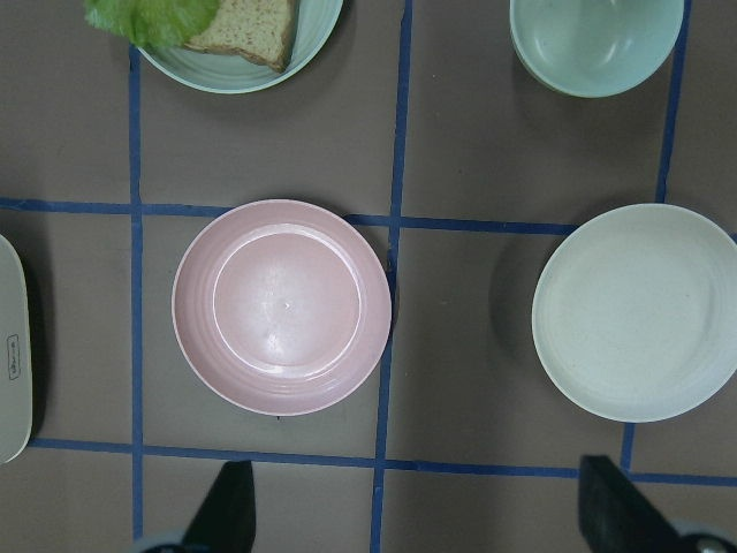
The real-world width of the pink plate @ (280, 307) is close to 203mm.
